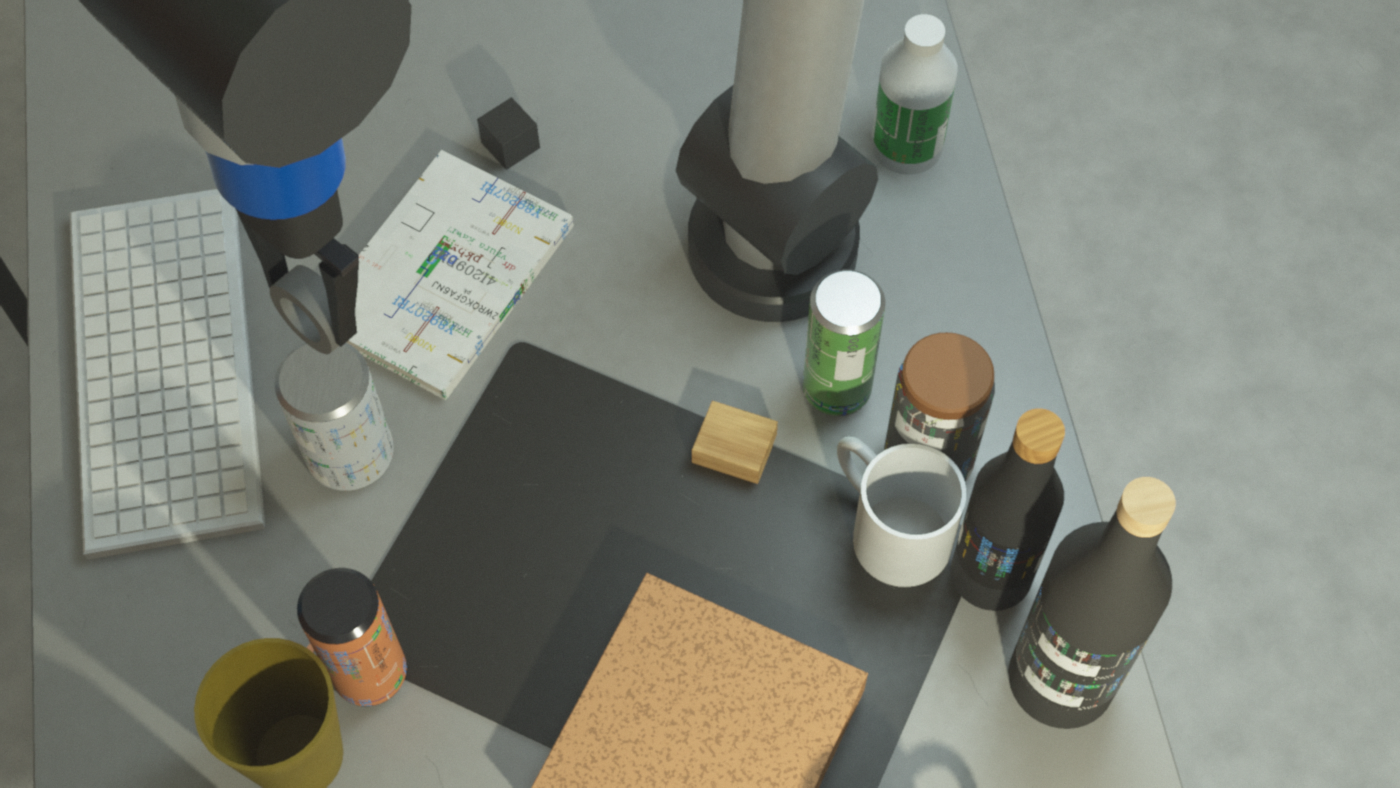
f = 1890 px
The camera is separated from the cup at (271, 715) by 1.3 m.
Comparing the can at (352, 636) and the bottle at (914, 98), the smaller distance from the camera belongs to the can.
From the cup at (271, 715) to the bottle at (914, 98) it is 0.7 m.
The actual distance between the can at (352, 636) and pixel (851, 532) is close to 0.4 m.
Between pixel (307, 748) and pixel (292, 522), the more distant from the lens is pixel (292, 522).
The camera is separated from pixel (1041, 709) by 1.3 m.
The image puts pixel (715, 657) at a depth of 1.3 m.
